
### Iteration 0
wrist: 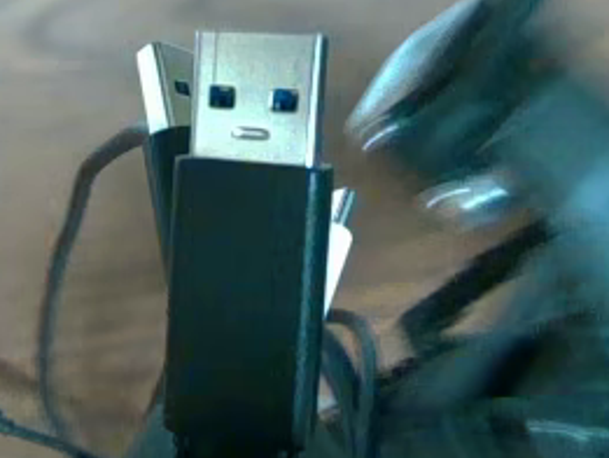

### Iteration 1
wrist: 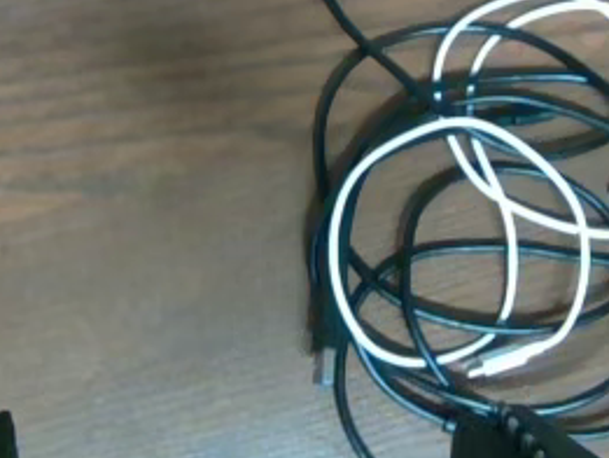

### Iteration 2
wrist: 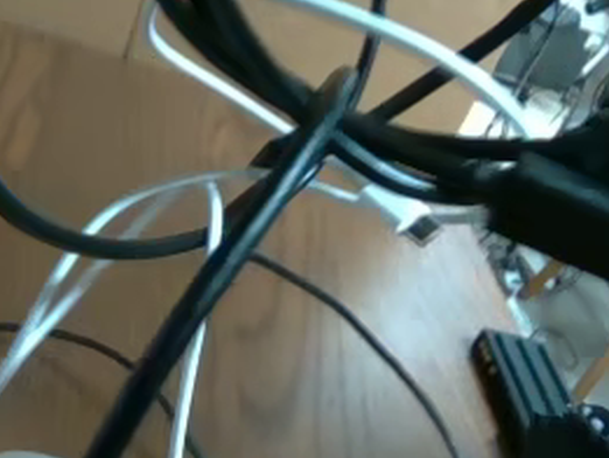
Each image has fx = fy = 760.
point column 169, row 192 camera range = 64 centimeters
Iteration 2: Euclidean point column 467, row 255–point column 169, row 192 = 31 centimeters
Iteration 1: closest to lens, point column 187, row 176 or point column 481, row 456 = Point column 481, row 456
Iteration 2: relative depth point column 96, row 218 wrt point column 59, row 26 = -22 centimeters
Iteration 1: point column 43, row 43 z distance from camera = 33 centimeters
